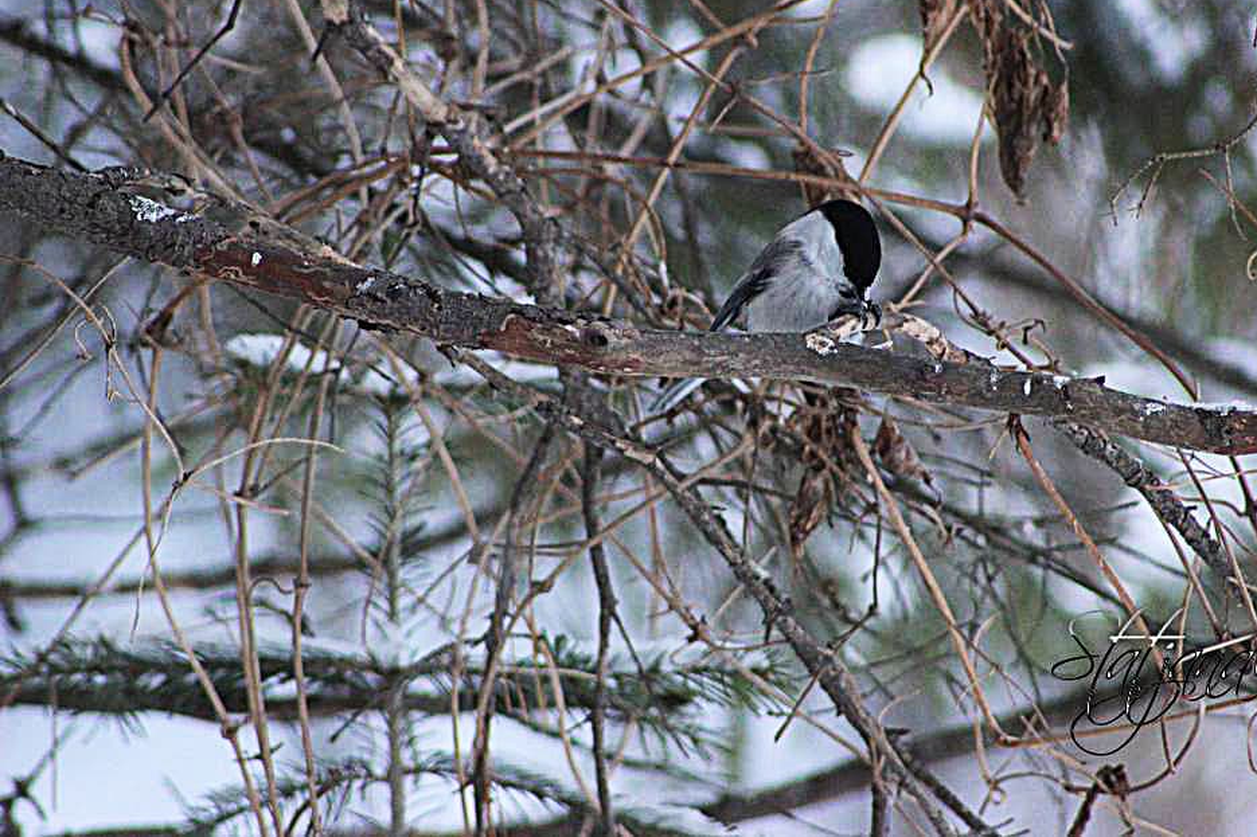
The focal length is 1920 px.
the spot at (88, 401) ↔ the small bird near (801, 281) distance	34.0 cm
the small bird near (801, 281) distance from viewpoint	63.3 cm
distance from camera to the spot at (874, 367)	46.3 cm
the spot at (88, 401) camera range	80.3 cm
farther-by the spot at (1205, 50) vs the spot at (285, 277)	26.7 cm
